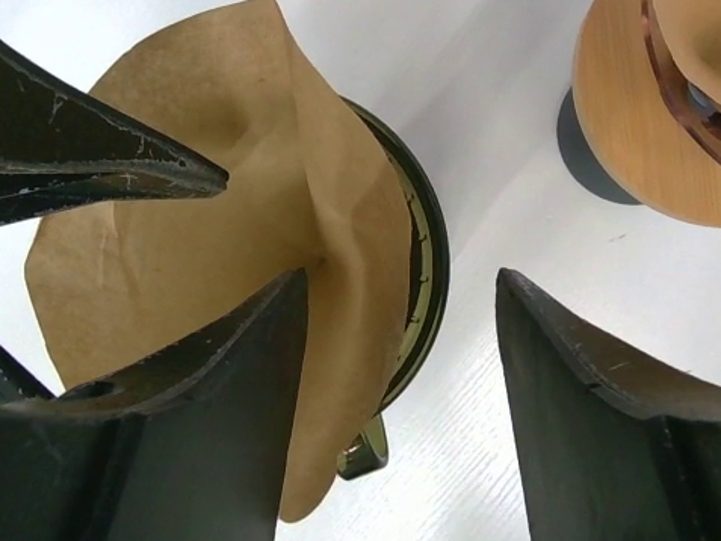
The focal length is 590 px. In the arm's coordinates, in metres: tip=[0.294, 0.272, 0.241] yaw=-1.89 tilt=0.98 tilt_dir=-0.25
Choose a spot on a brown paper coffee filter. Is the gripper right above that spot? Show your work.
Brown paper coffee filter: pixel (127, 278)
Spot straight below the gripper: (439, 274)
Offset right in the image ≈ -0.083 m
Offset up in the image ≈ 0.000 m
Image right, in the arm's axes = (cos(yaw), sin(yaw)) = (cos(-1.89), sin(-1.89)) = (-0.314, -0.949)
Image up, in the arm's axes = (-sin(yaw), cos(yaw)) = (0.949, -0.314)
Move = offset right · image right + offset up · image up = -0.083 · (-0.314, -0.949) + 0.000 · (0.949, -0.314) = (0.026, 0.079) m
New position = tip + move = (0.294, 0.272) + (0.026, 0.079) = (0.320, 0.351) m
Distance to move = √(0.026² + 0.079²) = 0.083 m
Lined up (within 0.02 m)? 0.083 ≥ 0.02, so no
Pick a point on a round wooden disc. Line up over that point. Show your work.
Round wooden disc: pixel (641, 144)
Spot straight below the gripper: (439, 274)
Offset right in the image ≈ 0.084 m
Offset up in the image ≈ 0.050 m
Image right, in the arm's axes = (cos(yaw), sin(yaw)) = (cos(-1.89), sin(-1.89)) = (-0.314, -0.949)
Image up, in the arm's axes = (-sin(yaw), cos(yaw)) = (0.949, -0.314)
Move = offset right · image right + offset up · image up = 0.084 · (-0.314, -0.949) + 0.050 · (0.949, -0.314) = (0.021, -0.095) m
New position = tip + move = (0.294, 0.272) + (0.021, -0.095) = (0.315, 0.177) m
Distance to move = √(0.021² + (-0.095)²) = 0.097 m
Lined up to begin with (within 0.02 m)? 0.097 ≥ 0.02, so no
